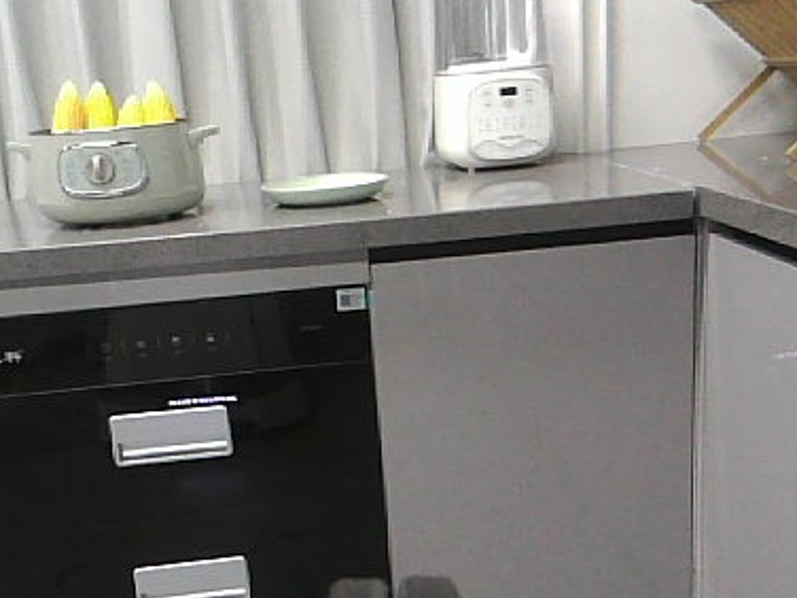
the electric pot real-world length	0.24m
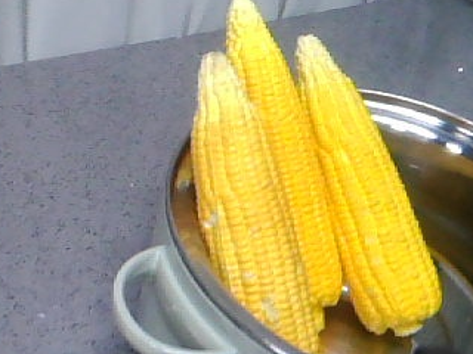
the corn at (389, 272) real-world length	0.18m
